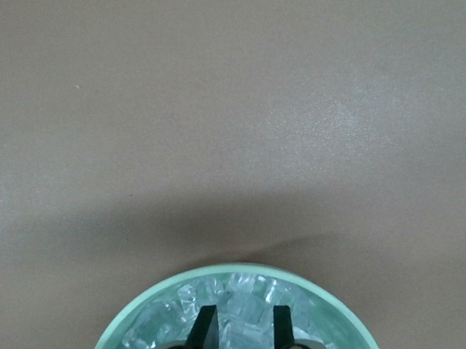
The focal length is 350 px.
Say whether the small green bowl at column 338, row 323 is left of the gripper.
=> No.
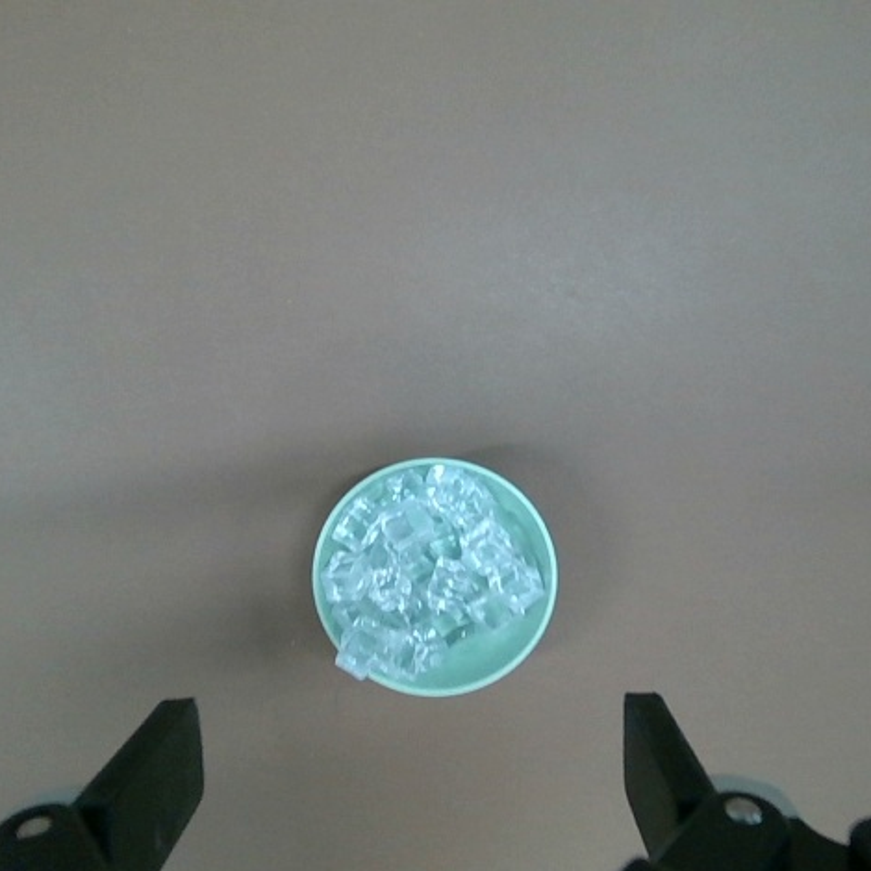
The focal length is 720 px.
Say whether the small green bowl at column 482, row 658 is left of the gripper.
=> No.
